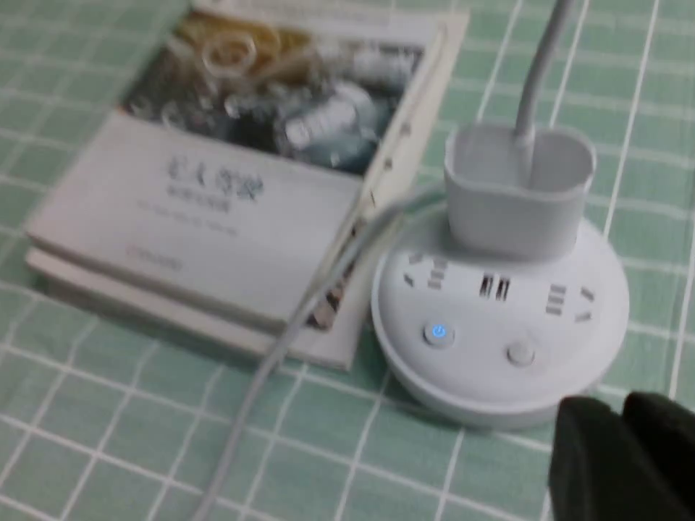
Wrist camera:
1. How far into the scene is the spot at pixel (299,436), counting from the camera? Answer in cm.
35.5 cm
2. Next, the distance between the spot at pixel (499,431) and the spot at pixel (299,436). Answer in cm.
10.6 cm
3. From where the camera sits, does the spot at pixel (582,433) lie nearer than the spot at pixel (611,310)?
Yep
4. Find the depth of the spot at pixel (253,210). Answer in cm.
39.5 cm
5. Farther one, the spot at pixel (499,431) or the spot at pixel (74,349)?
The spot at pixel (74,349)
